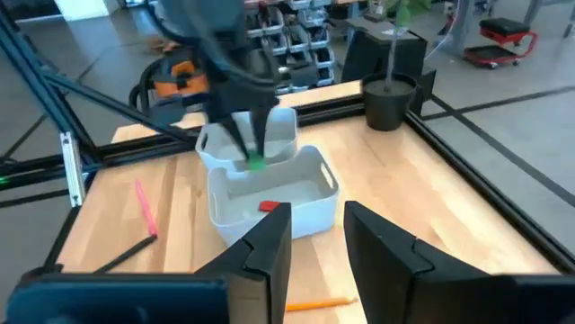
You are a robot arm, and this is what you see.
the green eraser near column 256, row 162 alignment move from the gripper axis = 2 inches left and 3 inches down.
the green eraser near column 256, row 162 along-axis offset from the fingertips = 10 inches.
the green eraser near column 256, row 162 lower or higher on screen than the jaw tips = Higher.
